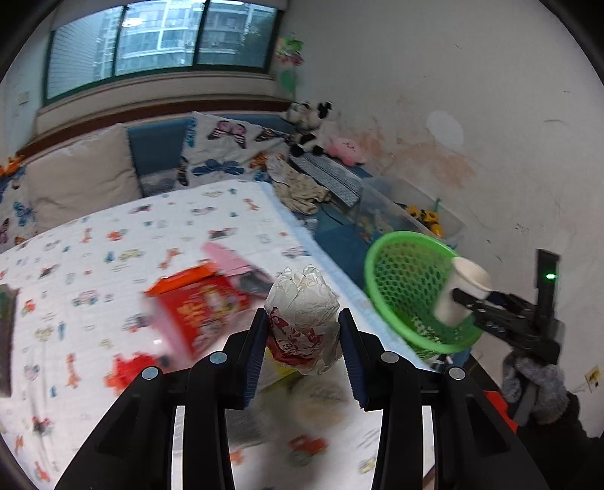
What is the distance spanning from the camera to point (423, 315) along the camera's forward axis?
1.706 feet

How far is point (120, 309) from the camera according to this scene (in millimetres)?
245

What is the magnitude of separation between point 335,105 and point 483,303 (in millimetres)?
1316

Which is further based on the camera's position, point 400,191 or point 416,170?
point 400,191

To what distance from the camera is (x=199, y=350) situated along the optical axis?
8.05 inches

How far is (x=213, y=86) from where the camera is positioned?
1.350 m

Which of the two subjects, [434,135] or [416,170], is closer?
[434,135]

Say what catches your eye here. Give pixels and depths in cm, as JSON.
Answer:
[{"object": "pink box", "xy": [230, 260], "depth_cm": 23.4}, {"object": "crumpled white paper wrapper", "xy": [302, 305], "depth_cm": 11.7}, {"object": "paper cup", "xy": [463, 287], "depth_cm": 24.3}, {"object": "patterned bedsheet", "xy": [113, 241], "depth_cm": 32.6}, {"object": "green basket", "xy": [408, 287], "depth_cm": 53.5}, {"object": "red box", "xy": [200, 305], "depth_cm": 21.2}]

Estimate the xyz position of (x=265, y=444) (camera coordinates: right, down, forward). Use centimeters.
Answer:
(-3.6, 19.2, 17.8)

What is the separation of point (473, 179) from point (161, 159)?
1.426m

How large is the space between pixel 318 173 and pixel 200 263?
985mm

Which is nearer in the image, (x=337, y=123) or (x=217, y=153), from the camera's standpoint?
(x=217, y=153)

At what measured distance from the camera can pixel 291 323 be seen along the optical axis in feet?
0.370

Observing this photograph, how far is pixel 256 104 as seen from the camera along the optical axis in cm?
129.8

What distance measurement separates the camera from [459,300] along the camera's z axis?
241 millimetres

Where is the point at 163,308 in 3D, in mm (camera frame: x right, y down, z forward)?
(-127, 48, 185)

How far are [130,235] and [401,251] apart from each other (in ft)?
1.807

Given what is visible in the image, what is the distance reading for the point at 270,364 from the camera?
199mm
